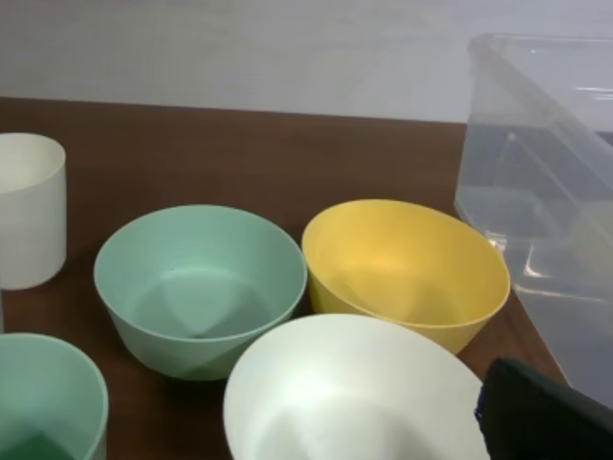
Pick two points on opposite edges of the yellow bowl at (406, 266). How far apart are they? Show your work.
Real span ≈ 12.1 cm
Edge pixels: (302, 238), (506, 300)
Apparent span = √((506 - 302)² + (300 - 238)²) = 213 px
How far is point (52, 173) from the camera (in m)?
0.327
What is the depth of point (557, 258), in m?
0.309
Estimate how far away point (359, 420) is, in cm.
27.0
